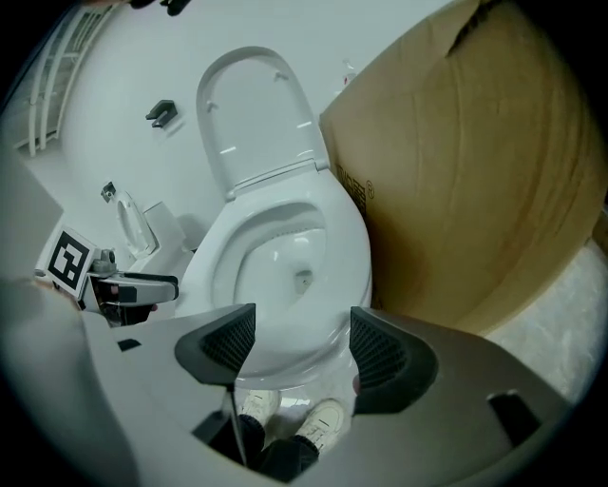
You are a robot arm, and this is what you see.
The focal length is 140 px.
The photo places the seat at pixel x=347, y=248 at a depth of 175mm.
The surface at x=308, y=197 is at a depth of 328mm.
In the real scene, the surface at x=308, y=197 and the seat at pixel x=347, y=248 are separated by 193mm, point to point.
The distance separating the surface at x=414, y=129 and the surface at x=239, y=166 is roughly 511mm.
